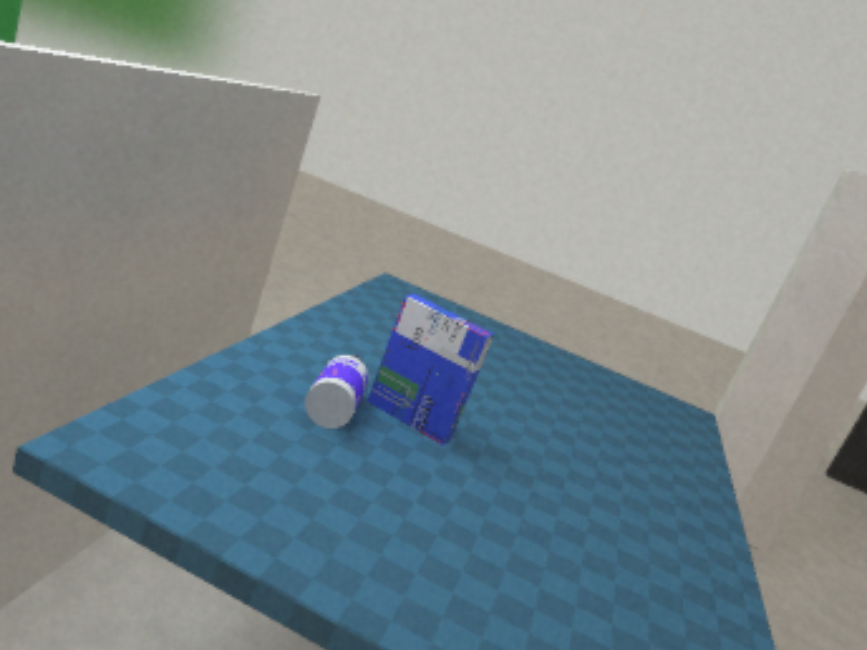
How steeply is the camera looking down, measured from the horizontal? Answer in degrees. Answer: 18
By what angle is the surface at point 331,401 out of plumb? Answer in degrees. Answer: 1
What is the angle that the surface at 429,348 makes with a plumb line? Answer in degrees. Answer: 0
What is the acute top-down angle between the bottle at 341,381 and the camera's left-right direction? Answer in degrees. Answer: 84
